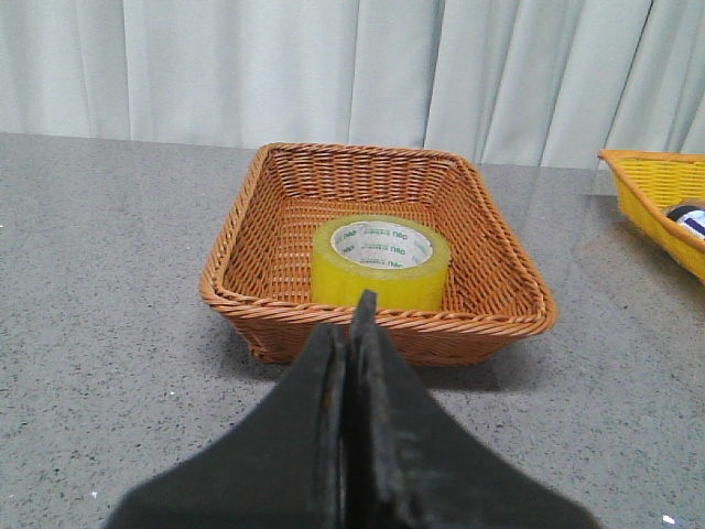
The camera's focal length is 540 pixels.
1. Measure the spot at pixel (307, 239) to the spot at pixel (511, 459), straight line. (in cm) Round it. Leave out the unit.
29
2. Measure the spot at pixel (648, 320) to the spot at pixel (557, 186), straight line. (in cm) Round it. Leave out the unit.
33
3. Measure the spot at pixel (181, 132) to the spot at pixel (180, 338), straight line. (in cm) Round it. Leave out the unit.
46
